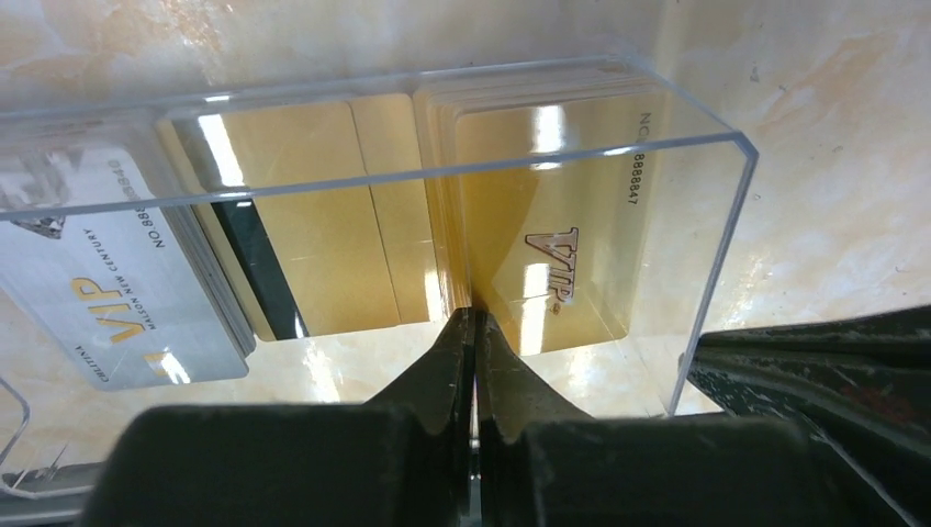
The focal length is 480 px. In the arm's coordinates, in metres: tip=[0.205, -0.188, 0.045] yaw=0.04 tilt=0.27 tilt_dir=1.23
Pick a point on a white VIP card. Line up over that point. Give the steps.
White VIP card: pixel (98, 275)
Where the gripper would land: (463, 259)
Gap right in the picture ≈ -0.108 m
Gap up in the picture ≈ 0.021 m, after correcting for the viewing angle (in raw pixels, the point is below the landing spot)
Picture right, in the arm's axes = (cos(yaw), sin(yaw)) = (cos(0.04), sin(0.04)) = (0.999, 0.040)
Picture up, in the arm's axes = (-sin(yaw), cos(yaw)) = (-0.040, 0.999)
Move = gap right × picture right + gap up × picture up = -0.108 × (0.999, 0.040) + 0.021 × (-0.040, 0.999) = (-0.109, 0.017) m
Target = tip + move = (0.205, -0.188) + (-0.109, 0.017) = (0.096, -0.171) m
Length of the move = √((-0.109)² + 0.017²) = 0.110 m
Lined up to begin with (within 0.02 m)? 0.110 ≥ 0.02, so no
